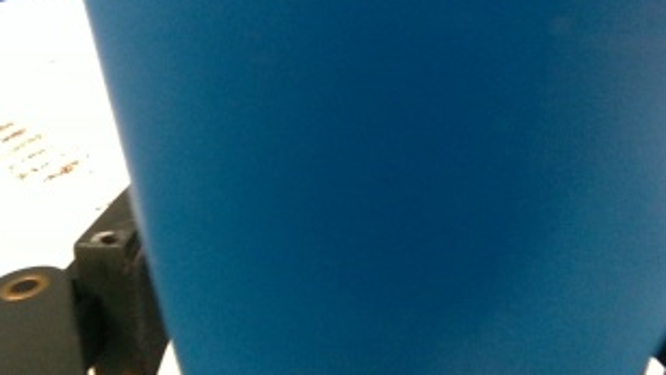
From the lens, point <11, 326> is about 6.2 cm away.
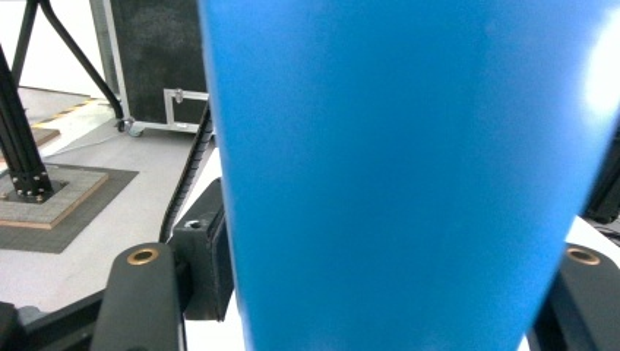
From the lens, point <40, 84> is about 265.4 cm away.
